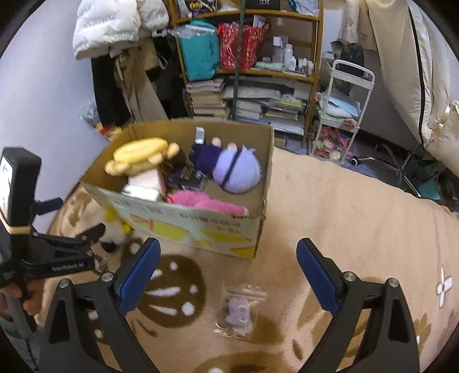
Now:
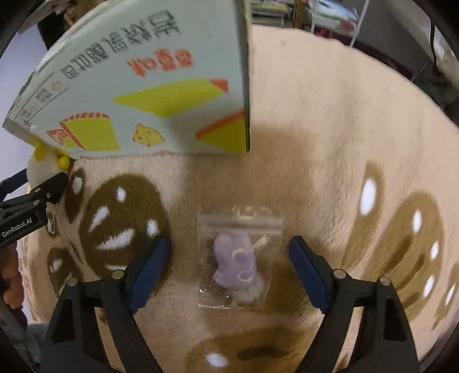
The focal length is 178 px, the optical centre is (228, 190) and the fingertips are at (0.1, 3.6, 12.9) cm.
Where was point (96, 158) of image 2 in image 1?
[153, 236]
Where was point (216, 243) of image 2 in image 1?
[230, 301]
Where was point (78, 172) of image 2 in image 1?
[137, 239]
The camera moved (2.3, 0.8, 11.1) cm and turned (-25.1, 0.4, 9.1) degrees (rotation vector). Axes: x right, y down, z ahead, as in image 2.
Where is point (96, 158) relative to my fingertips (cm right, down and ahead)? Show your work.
In image 1: (153, 236)
Lens distortion: too large to triangulate
Depth by eye ~ 13.6 cm
Right of the camera ~ -13.0 cm
Down from the camera ~ -3.1 cm
Offset = (right, down, depth) - fingertips = (-13.0, -3.1, 13.6) - (0.1, 3.6, 12.9) = (-13.1, -6.7, 0.7) cm
Between the fingers? no
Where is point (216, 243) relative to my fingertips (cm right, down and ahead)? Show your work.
In image 1: (230, 301)
Lens distortion: too large to triangulate
Depth by eye ~ 10.7 cm
Right of the camera = (x - centre x) * depth / focal length = (216 - 228) * 10.7 / 178 = -0.7 cm
Down from the camera = (y - centre y) * depth / focal length = (243 - 190) * 10.7 / 178 = 3.2 cm
Offset = (right, down, depth) - fingertips = (-0.7, 3.2, 10.7) - (0.1, 3.6, 12.9) = (-0.8, -0.4, -2.2) cm
Between the fingers? yes
